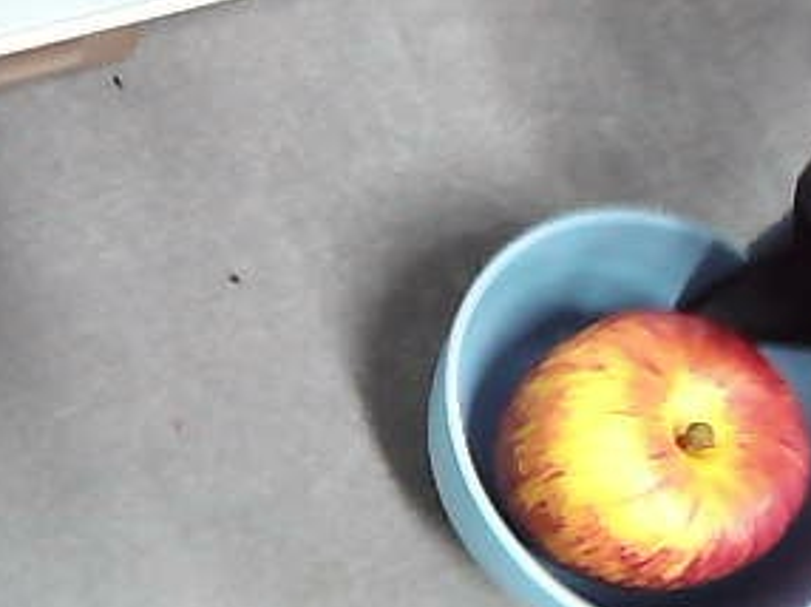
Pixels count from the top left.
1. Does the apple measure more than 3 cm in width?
yes
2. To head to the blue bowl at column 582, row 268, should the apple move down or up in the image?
up
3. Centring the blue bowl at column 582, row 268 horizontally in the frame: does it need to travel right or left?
left
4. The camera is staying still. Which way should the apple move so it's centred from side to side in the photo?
left
